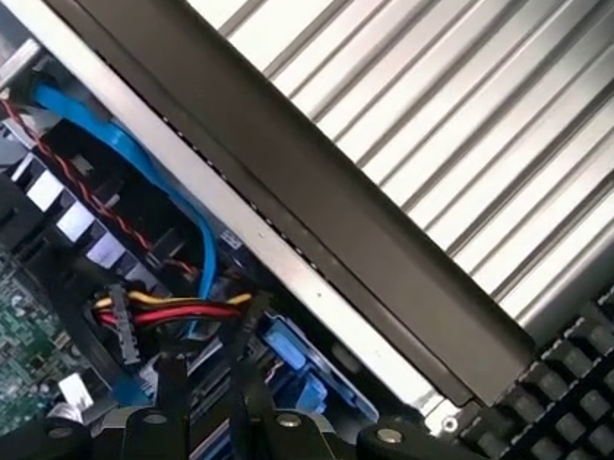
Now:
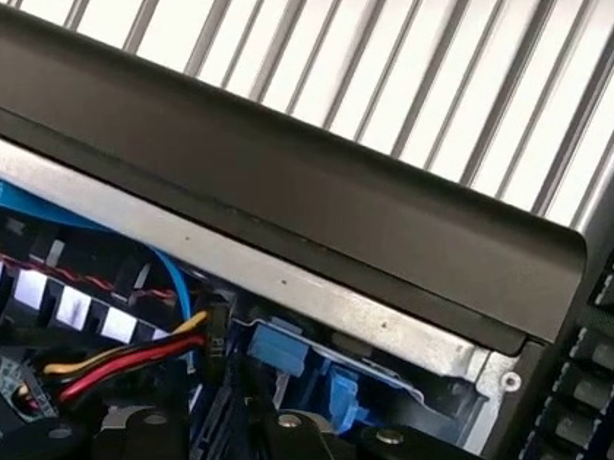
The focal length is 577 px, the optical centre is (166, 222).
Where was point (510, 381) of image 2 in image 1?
[450, 424]
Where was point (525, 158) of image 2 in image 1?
[485, 270]
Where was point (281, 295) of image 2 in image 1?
[313, 304]
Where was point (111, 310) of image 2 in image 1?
[138, 265]
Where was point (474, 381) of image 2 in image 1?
[425, 416]
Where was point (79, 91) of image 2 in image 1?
[221, 90]
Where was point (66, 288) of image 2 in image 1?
[107, 234]
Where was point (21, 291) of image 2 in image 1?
[65, 221]
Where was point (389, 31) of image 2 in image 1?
[422, 126]
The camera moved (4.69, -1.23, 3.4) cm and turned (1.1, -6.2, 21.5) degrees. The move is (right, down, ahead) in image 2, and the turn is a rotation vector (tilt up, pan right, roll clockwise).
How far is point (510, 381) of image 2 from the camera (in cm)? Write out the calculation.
In image 1: (450, 424)
Lens distortion: small
Without the rotation = (450, 424) rotated by (-1.1, 6.2, -21.5) degrees = (595, 311)
Parallax in x = 595 - 510 = 85 px
Pixels from centre = 595 - 166 = 429 px
Depth = (focal length * move right - pixels from centre * move ahead) / parallax = (577 * 4.69 - 429 * 3.4) / 85 = (2706.13 - 1458.6) / 85 = 1247.53 / 85 = 14.7 cm
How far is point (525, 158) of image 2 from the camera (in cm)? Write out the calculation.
In image 1: (485, 270)
Lens distortion: small
Without the rotation = (485, 270) rotated by (-1.1, 6.2, -21.5) degrees = (568, 144)
Parallax in x = 568 - 525 = 43 px
Pixels from centre = 568 - 166 = 402 px
Depth = (focal length * move right - pixels from centre * move ahead) / parallax = (577 * 4.69 - 402 * 3.4) / 43 = (2706.13 - 1366.8) / 43 = 1339.33 / 43 = 31.1 cm
